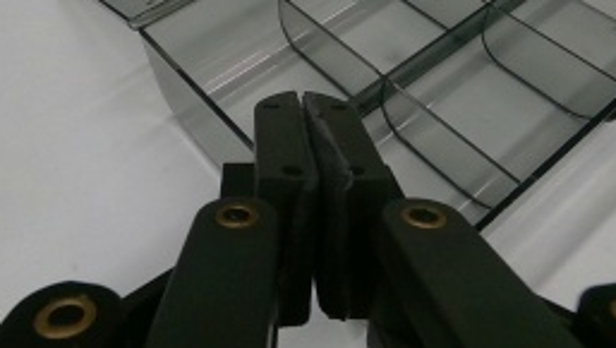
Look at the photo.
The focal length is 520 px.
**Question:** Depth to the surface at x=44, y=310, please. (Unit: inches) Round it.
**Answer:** The depth is 2 inches.

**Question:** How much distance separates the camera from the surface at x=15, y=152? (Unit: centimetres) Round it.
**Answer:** The depth is 20 centimetres.

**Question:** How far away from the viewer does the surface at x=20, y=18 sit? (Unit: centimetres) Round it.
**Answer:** Estimated at 24 centimetres.

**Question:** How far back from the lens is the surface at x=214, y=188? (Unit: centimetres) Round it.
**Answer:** The camera is 19 centimetres from the surface at x=214, y=188.

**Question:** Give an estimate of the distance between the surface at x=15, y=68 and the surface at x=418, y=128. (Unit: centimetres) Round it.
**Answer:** Around 18 centimetres.

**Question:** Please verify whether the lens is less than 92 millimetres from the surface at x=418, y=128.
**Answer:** No

